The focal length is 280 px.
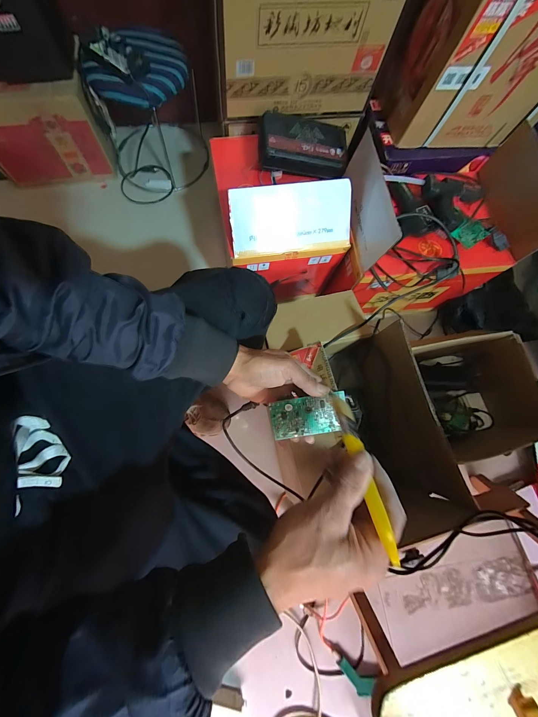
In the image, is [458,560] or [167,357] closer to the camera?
[167,357]

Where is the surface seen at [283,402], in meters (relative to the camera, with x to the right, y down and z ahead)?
(0.016, 0.053, 0.385)

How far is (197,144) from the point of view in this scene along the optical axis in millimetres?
1004

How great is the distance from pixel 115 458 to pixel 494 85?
97.0 centimetres

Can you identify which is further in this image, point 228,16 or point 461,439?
point 461,439

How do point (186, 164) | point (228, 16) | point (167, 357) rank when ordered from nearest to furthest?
point (167, 357) → point (228, 16) → point (186, 164)

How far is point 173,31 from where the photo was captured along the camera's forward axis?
73.7 centimetres

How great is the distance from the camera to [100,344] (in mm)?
288

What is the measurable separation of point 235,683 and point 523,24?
141.3 cm

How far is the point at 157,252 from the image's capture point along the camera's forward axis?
94.4cm

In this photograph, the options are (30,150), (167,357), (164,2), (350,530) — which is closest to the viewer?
(350,530)

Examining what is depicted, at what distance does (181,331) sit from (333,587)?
0.267 metres

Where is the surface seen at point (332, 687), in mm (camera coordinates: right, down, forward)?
(131, 721, 727)

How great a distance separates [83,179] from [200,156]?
430mm

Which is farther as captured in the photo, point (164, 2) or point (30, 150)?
point (30, 150)

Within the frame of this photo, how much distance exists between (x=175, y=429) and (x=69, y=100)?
0.962m

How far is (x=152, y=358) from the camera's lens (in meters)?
0.311

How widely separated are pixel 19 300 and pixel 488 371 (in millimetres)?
1000

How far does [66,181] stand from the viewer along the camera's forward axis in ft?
2.860

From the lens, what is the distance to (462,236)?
67.7 cm

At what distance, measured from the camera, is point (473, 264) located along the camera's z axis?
687 mm

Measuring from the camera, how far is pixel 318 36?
53.8cm

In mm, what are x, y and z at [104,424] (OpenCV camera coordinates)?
(-220, 84, 370)
